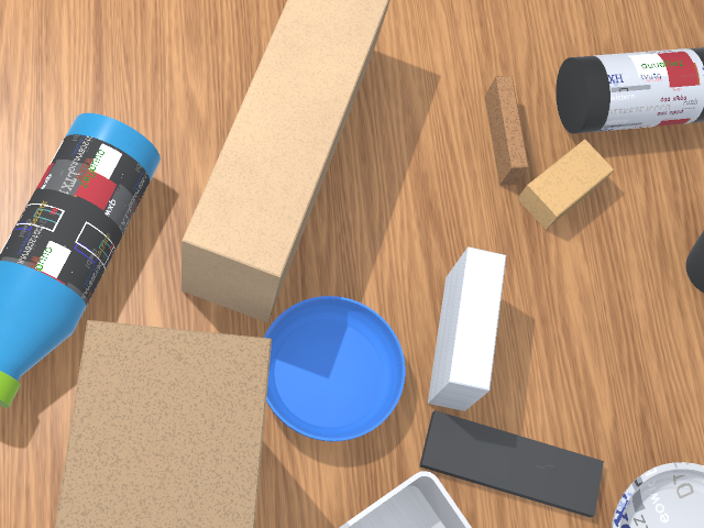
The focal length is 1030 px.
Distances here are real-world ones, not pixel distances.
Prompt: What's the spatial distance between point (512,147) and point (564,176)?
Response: 0.04 meters

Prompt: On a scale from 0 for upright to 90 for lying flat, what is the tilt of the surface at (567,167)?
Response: 90°

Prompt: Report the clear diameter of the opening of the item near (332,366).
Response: 0.08 meters

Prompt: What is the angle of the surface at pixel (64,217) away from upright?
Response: 88°

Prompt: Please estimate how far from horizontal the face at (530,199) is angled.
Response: 90°

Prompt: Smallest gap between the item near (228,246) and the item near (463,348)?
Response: 0.09 meters

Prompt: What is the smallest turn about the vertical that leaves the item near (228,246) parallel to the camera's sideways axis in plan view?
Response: 71°

